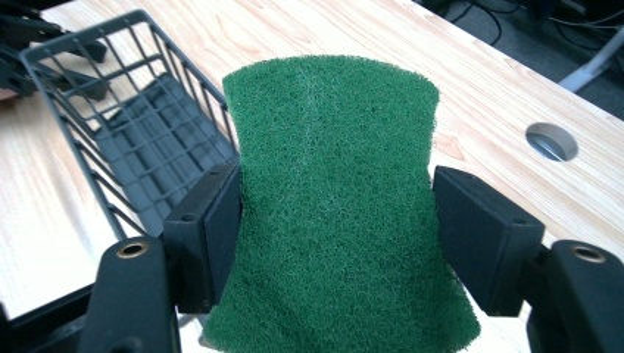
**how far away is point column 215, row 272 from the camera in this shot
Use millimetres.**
72 millimeters

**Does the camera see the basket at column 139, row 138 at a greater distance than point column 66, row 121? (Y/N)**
Y

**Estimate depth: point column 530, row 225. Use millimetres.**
66 millimeters

